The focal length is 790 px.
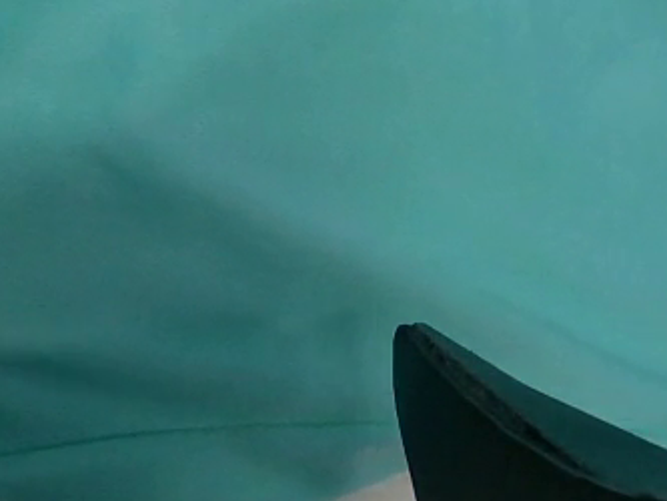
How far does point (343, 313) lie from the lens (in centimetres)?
17.5

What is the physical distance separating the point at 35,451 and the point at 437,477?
80mm

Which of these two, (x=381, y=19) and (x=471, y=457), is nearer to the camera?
(x=471, y=457)

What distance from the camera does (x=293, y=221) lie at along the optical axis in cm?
17.1

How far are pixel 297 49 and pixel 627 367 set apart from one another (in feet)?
0.383

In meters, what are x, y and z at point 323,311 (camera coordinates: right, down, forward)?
(-0.003, 0.013, 0.173)

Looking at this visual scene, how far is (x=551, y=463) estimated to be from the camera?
0.086 meters

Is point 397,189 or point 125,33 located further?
point 397,189

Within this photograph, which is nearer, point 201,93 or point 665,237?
point 201,93

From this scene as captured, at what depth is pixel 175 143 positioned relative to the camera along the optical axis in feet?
0.520

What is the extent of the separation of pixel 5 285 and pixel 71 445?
36 millimetres

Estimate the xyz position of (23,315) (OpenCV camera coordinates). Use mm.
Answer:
(-61, 13, 148)

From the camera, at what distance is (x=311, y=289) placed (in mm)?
172

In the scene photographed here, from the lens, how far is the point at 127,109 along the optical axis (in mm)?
154

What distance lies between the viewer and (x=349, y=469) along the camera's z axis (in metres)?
0.177

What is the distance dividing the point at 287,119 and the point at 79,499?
9.1cm

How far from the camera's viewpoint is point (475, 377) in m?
0.116

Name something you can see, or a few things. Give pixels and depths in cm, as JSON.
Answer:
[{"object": "mint t-shirt", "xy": [237, 57], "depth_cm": 16.3}]
